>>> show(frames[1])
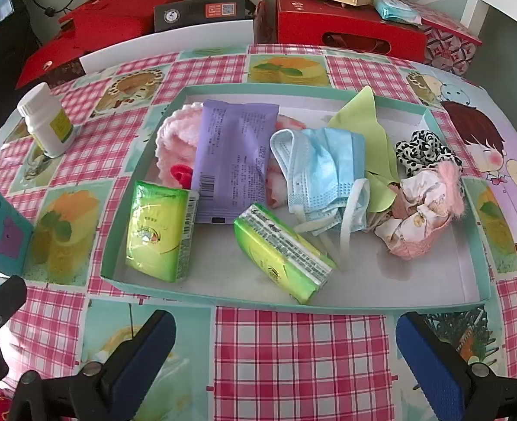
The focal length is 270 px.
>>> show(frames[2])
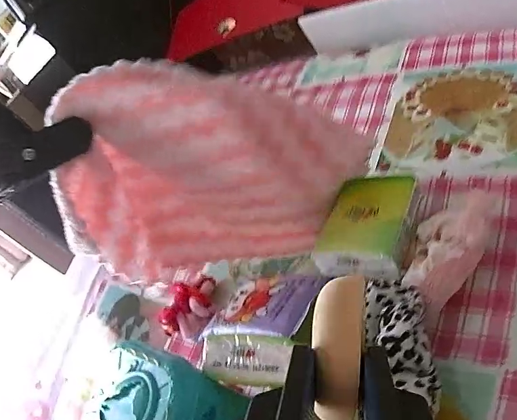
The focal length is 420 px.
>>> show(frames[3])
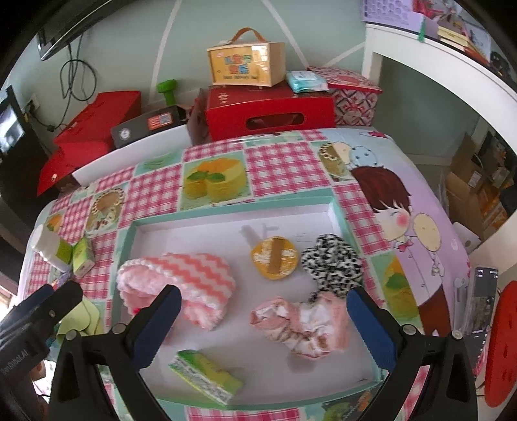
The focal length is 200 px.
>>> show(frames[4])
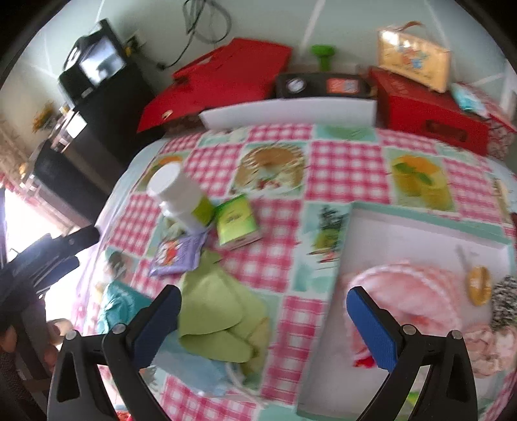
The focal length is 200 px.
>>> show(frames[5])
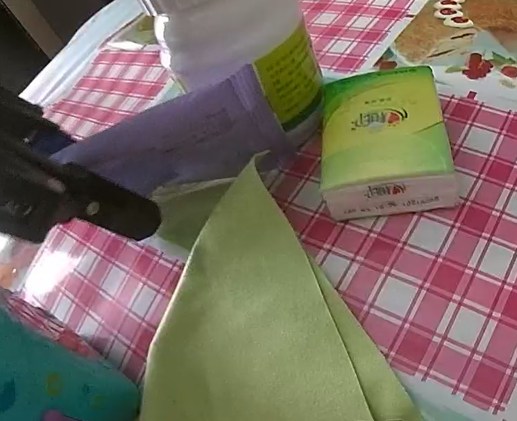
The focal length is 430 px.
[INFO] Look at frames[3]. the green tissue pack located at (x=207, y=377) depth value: 12.9 centimeters
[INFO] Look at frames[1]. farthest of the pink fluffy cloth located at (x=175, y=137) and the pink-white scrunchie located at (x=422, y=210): the pink fluffy cloth
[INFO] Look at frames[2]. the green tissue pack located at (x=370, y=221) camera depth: 22.4 centimeters
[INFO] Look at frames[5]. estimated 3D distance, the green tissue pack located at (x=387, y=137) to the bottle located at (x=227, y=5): 7.4 centimeters
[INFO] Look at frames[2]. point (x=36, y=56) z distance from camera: 89.6 centimeters
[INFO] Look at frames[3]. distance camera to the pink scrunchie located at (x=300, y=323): 16.1 centimeters
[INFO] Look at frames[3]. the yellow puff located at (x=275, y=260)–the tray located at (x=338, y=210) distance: 10.4 centimeters
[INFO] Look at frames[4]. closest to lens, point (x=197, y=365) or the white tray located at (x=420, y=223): point (x=197, y=365)
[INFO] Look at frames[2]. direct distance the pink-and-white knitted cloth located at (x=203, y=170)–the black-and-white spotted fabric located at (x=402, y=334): 12.1 centimeters
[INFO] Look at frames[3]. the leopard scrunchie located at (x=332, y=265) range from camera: 19.8 centimeters
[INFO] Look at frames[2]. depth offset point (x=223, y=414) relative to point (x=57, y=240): -58.2 centimeters
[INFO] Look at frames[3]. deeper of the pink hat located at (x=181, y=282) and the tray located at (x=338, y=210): the tray
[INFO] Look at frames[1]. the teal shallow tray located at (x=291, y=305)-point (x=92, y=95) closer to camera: the teal shallow tray located at (x=291, y=305)
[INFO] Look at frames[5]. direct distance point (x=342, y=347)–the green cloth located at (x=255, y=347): 3.1 centimeters
